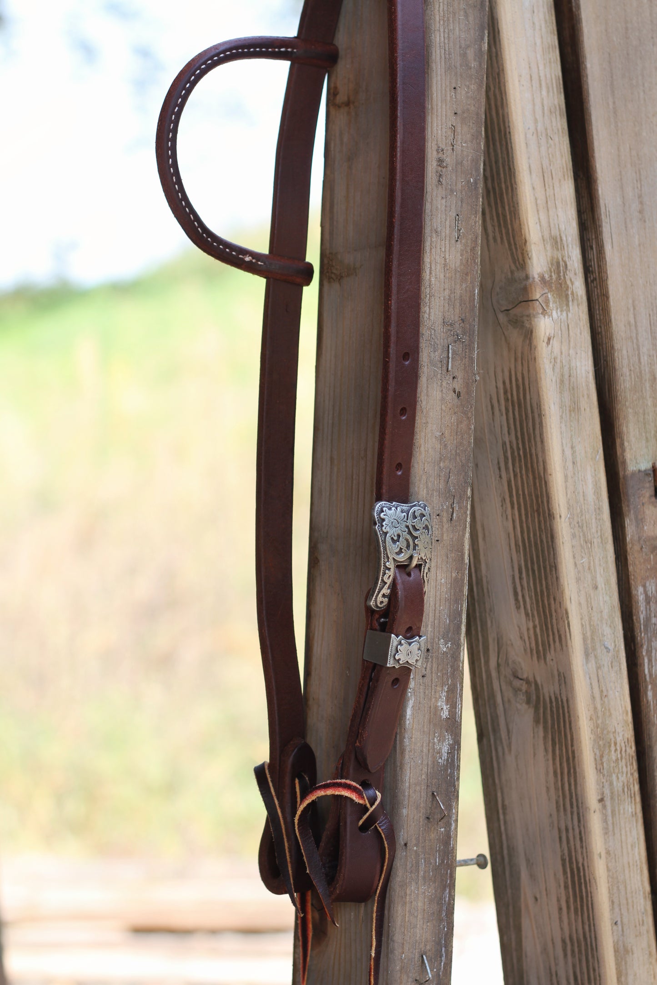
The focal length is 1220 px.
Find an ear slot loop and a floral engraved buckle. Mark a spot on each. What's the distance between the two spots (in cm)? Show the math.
Ear slot loop: pixel (172, 157), depth: about 57.0 cm
Floral engraved buckle: pixel (400, 544), depth: about 54.2 cm
Difference in the image plane: about 20.8 cm
Depth difference = 57.0 - 54.2 = 2.8 cm
Total distance = sqrt(difference in the image plane^2 + depth difference^2) = sqrt(20.8^2 + 2.8^2) = 21.0 cm
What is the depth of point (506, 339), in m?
0.62
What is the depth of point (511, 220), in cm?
60.8
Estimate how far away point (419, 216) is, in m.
0.55
